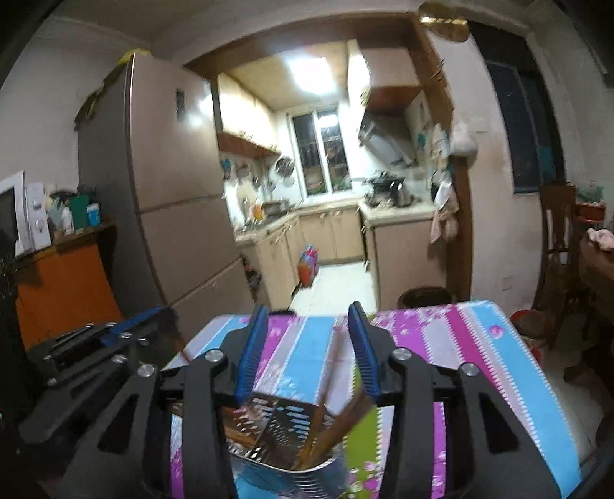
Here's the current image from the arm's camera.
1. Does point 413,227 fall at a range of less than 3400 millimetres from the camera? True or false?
true
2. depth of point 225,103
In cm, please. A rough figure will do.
It's about 162 centimetres away.
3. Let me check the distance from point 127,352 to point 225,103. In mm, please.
About 2119 millimetres apart.
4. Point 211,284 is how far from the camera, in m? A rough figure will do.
I'd say 0.98 metres.
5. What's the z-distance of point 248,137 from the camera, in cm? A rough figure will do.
Roughly 202 centimetres from the viewpoint.
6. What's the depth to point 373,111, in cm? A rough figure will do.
Somewhere near 173 centimetres.
